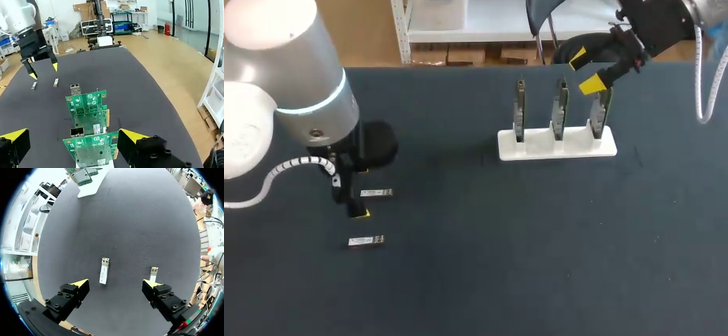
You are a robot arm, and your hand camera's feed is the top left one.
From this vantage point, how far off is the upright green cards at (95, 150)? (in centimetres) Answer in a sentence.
From the lens, the upright green cards at (95, 150) is about 14.7 cm away.
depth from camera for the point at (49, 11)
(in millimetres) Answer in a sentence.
The depth of the point at (49, 11) is 2766 mm.
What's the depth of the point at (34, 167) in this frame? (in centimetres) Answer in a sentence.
The point at (34, 167) sits 18.9 cm from the camera.
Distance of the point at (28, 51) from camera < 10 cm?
Nope
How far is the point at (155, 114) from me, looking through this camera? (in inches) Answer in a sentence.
The z-distance from the camera to the point at (155, 114) is 13.1 in.
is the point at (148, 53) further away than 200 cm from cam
Yep
